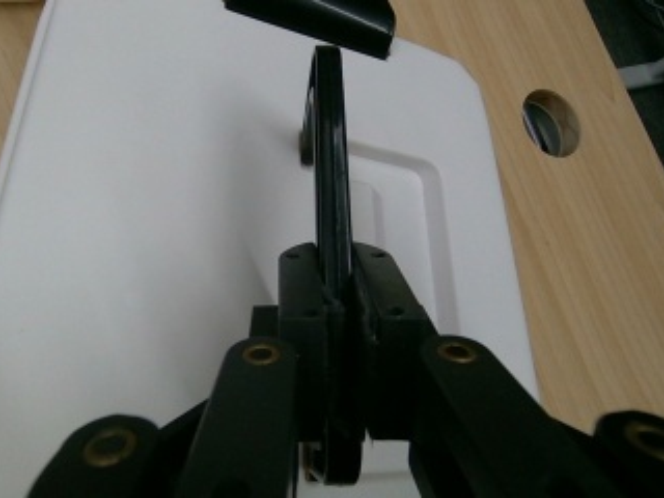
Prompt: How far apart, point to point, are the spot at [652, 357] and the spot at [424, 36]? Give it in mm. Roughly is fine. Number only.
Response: 261

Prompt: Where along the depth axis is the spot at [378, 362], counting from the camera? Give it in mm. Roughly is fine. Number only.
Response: 78

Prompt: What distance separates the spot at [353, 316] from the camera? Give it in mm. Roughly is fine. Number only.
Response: 92

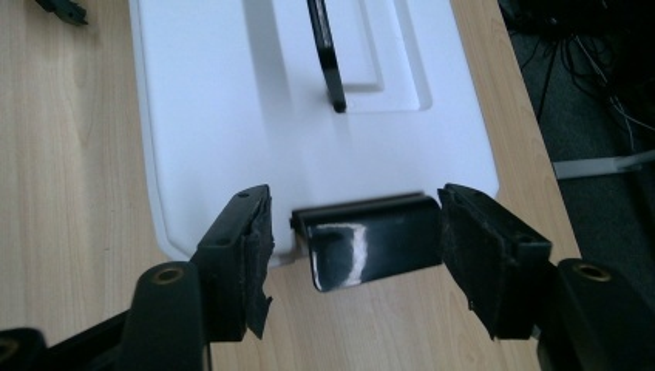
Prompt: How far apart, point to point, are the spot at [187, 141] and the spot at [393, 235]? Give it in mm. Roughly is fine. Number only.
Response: 119

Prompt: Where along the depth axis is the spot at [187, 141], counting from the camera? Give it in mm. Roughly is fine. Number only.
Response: 181

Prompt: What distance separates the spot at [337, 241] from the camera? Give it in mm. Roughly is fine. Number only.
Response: 161

